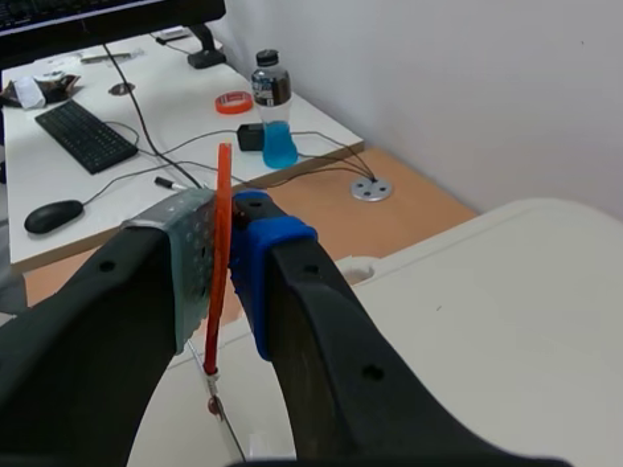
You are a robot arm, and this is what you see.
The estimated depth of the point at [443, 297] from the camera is 43.4 centimeters.
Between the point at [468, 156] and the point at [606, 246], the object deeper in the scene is the point at [468, 156].
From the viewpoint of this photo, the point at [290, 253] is 9.8 centimeters away.
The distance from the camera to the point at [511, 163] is 75.6 centimeters.
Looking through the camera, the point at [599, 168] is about 63.6 centimeters away.
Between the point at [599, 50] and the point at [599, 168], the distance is 14.0 centimeters.
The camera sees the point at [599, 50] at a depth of 57.4 centimeters.
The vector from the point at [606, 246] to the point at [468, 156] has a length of 38.5 centimeters.
